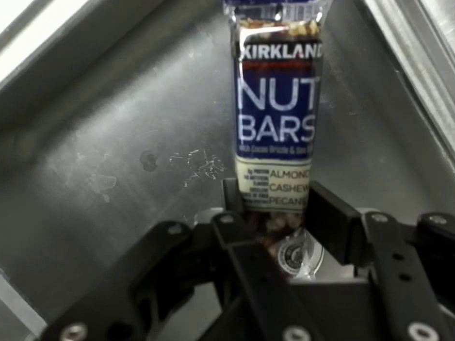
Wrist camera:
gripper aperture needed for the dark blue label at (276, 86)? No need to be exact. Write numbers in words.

Three centimetres

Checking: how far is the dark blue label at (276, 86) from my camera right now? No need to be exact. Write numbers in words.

Thirteen centimetres

